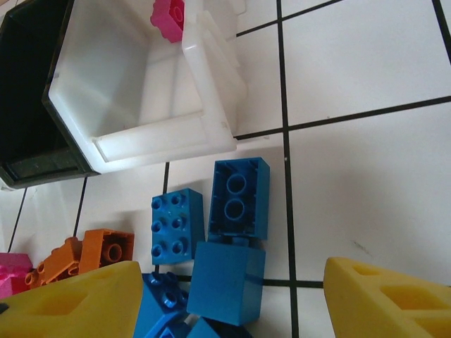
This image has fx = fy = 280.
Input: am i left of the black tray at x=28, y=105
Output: nope
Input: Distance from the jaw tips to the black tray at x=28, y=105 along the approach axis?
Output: The black tray at x=28, y=105: 8.6 inches.
